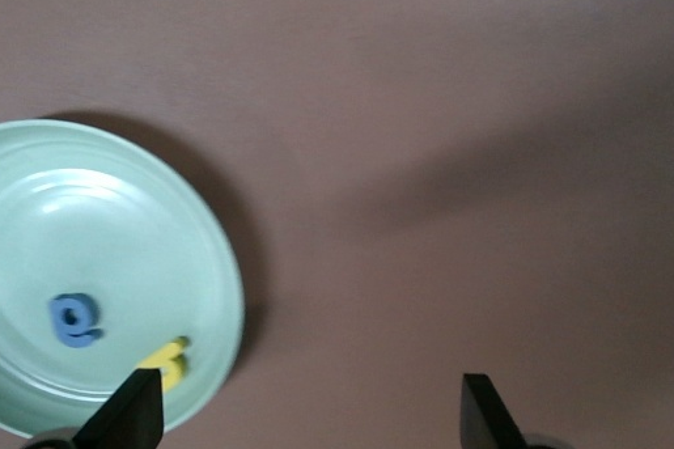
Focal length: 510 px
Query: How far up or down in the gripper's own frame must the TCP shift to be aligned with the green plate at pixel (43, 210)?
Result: up 1.9 in
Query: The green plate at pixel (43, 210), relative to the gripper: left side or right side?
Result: left
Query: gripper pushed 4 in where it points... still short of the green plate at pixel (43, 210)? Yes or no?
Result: yes
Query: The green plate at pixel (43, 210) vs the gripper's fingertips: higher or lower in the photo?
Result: higher
